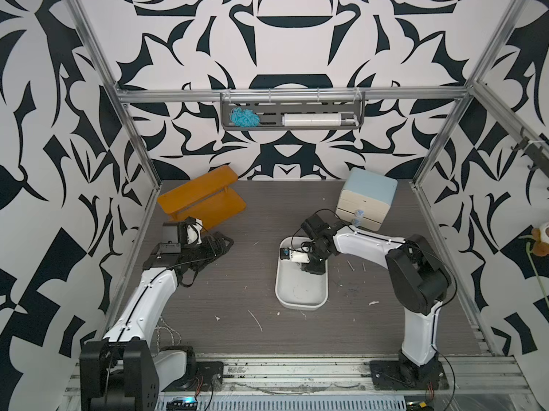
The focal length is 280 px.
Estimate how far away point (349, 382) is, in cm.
74.4
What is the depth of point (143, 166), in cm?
116.1
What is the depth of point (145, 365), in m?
0.42
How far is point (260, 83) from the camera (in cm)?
93.0
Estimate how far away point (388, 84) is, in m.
0.94
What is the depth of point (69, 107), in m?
0.75
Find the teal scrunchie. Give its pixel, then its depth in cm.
(245, 118), 91.9 cm
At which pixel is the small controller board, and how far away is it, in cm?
(190, 403), 73.4 cm
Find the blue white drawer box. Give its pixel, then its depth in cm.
(365, 199), 96.8 cm
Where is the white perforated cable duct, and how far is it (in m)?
(212, 406), 0.711 m
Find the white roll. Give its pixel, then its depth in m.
(289, 119), 0.916 m
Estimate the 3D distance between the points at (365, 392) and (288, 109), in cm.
86.9
